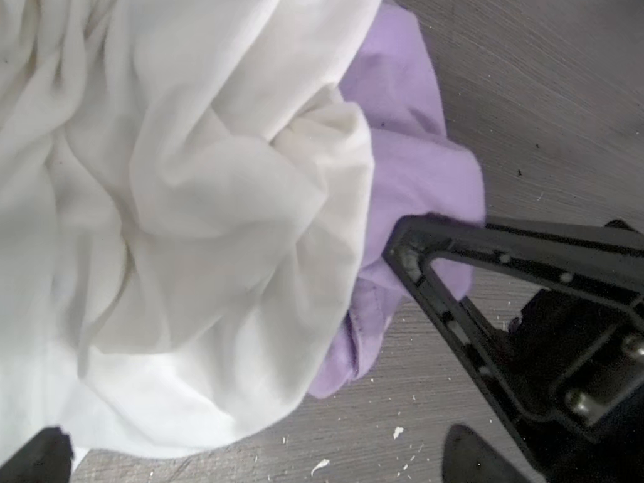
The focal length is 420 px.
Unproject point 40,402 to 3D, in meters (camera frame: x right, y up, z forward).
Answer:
(-0.108, -0.058, 0.148)

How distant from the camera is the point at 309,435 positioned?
28.8 centimetres

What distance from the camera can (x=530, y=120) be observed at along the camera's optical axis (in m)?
0.467

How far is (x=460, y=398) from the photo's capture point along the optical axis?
395 millimetres

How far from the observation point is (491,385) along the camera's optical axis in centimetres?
13.9

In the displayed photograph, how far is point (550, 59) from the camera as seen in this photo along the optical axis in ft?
1.618

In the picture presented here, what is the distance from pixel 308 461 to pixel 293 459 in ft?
0.042

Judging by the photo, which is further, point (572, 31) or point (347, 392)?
point (572, 31)

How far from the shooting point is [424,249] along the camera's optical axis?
13.6 cm

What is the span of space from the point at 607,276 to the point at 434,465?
0.294m

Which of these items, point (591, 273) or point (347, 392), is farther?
point (347, 392)

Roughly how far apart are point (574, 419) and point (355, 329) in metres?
0.061

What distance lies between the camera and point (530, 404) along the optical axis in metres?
0.136

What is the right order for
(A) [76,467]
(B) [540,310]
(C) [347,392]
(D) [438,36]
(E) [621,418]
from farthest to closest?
(D) [438,36], (C) [347,392], (A) [76,467], (B) [540,310], (E) [621,418]

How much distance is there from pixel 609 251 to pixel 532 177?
1.195ft

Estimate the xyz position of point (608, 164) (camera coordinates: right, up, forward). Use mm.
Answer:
(347, 93, 590)

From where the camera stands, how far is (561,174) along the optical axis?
51.0cm

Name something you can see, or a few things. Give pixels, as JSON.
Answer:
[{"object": "lavender cloth", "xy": [411, 159]}]
